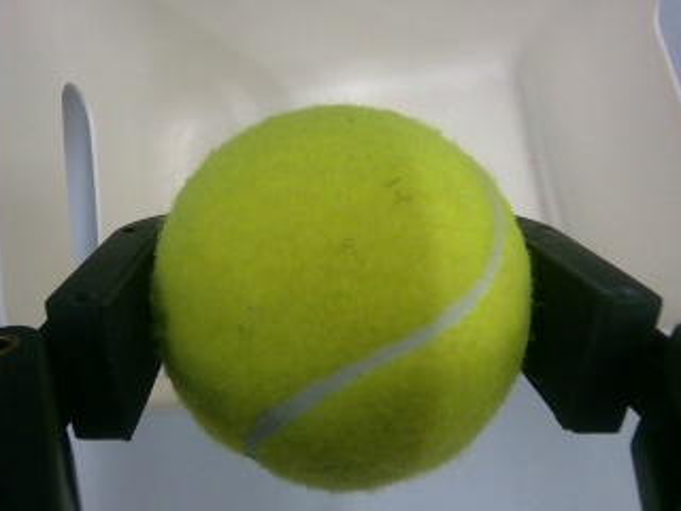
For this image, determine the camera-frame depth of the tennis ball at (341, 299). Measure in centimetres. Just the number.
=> 6.6
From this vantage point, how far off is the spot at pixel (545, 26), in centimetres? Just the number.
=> 26.9
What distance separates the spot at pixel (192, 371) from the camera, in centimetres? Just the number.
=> 7.3
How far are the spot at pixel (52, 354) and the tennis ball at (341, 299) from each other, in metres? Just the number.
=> 0.046
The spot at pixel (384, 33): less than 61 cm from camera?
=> yes
